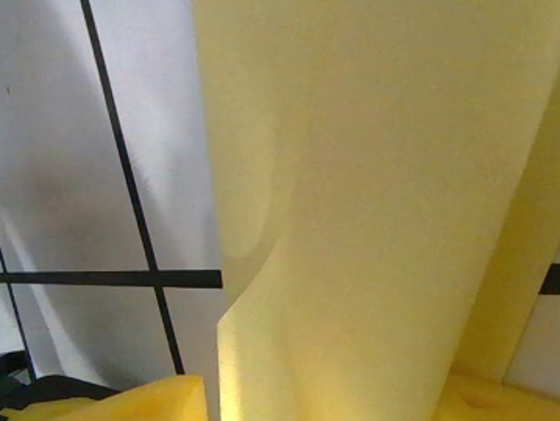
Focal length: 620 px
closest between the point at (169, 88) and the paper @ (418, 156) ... paper @ (418, 156)
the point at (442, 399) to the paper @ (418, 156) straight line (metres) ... 0.032
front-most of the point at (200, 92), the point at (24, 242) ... point at (200, 92)
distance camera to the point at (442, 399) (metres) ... 0.080
